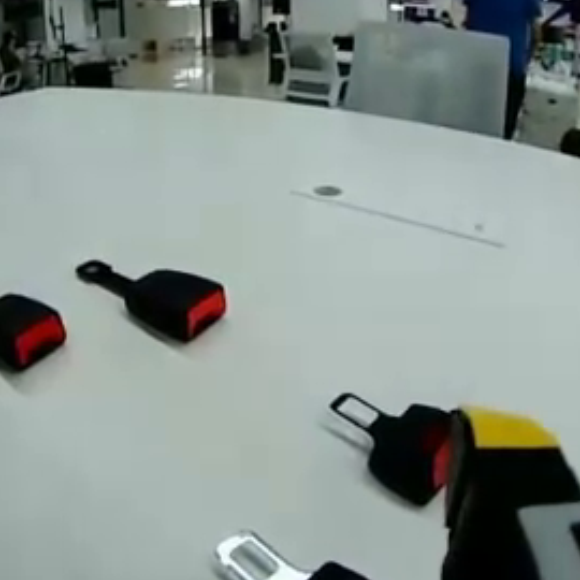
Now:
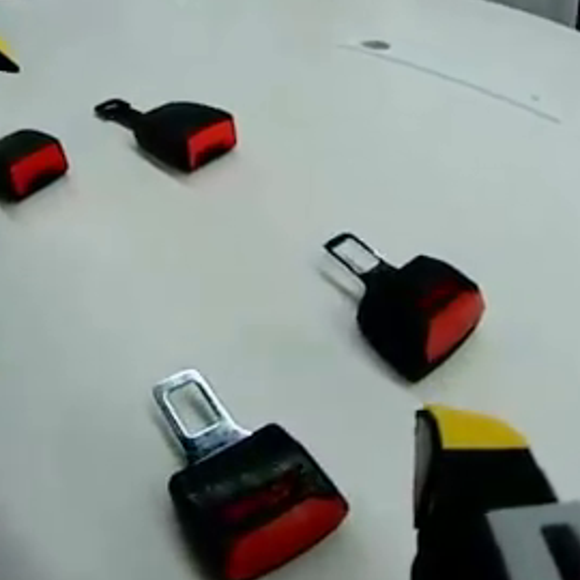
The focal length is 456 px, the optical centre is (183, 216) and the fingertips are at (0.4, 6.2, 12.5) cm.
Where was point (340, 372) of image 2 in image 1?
[363, 510]
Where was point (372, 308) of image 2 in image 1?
[381, 454]
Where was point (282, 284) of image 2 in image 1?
[296, 444]
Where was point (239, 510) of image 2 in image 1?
out of view
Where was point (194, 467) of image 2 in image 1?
out of view
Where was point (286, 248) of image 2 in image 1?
[293, 410]
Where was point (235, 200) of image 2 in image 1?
[235, 368]
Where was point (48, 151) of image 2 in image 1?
[48, 323]
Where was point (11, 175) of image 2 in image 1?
[15, 346]
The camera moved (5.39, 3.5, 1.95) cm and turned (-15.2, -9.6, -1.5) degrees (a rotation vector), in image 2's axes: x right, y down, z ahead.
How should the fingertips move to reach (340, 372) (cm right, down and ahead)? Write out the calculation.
Match in image 1: (363, 510)
Lens distortion: too large to triangulate
Depth by eye ≈ 18.4 cm
Right of the camera ≈ 6.9 cm
Down from the camera ≈ 6.9 cm
Offset = (right, down, depth) − fingertips = (6.9, 6.9, 18.4) − (0.4, 6.2, 12.5) = (6.5, 0.7, 5.9) cm
Between the fingers? no
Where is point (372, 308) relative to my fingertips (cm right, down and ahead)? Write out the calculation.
Match in image 1: (381, 454)
Lens distortion: too large to triangulate
Depth by eye ≈ 18.6 cm
Right of the camera ≈ 8.3 cm
Down from the camera ≈ 4.0 cm
Offset = (right, down, depth) − fingertips = (8.3, 4.0, 18.6) − (0.4, 6.2, 12.5) = (7.9, -2.2, 6.1) cm
Between the fingers? no
